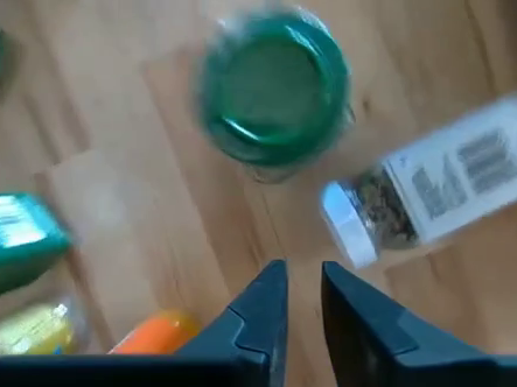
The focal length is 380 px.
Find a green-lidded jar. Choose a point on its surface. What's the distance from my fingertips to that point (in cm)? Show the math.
Where the fingertips would meet: at (304, 273), depth ≈ 10.9 cm
Green-lidded jar: at (272, 95), depth ≈ 10.6 cm
Forward = object depth − fingertip depth = 10.6 − 10.9 = -0.3 cm
Right of the fingertips ≈ -0.9 cm
Down from the fingertips ≈ -5.1 cm
Total distance = √(forward² + right² + down²) = √((-0.3)² + (-0.9)² + (-5.1)²) = 5.2 cm
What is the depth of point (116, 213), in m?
0.23
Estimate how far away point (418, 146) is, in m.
0.17
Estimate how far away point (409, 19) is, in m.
0.20
